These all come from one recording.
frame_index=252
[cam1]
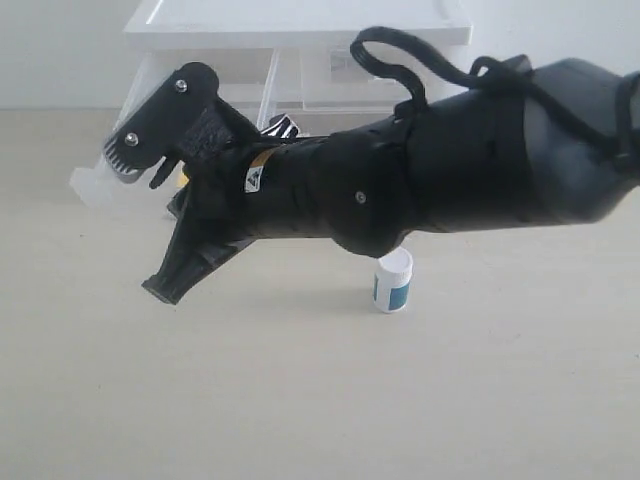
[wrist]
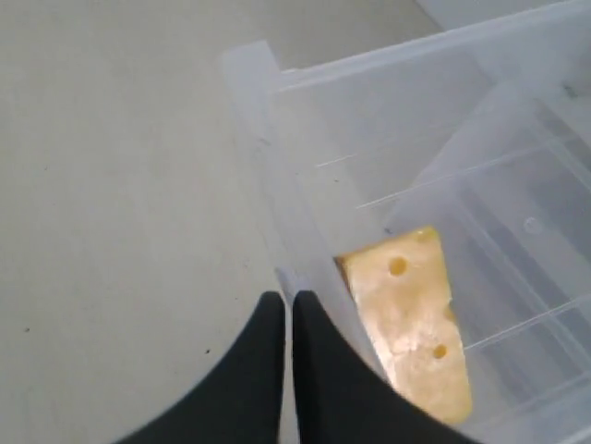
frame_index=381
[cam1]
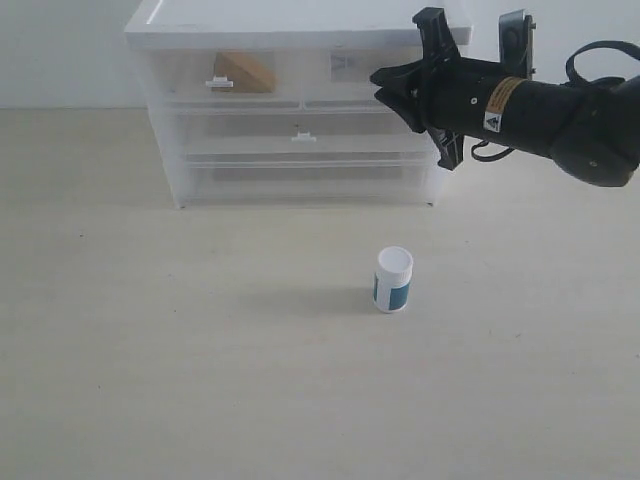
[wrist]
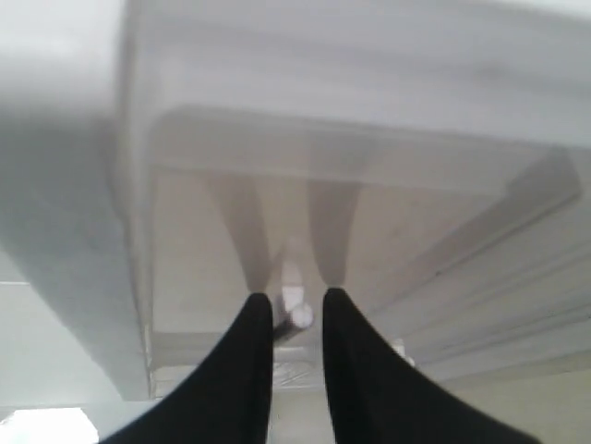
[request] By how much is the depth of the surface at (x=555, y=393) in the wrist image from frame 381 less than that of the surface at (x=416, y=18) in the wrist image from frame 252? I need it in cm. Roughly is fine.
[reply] 32
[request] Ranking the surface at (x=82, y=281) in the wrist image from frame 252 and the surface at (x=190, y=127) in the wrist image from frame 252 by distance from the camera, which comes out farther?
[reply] surface at (x=190, y=127) in the wrist image from frame 252
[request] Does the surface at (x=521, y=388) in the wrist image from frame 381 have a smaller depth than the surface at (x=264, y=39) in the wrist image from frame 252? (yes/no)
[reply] Yes.
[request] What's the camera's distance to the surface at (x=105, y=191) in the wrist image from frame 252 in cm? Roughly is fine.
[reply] 32
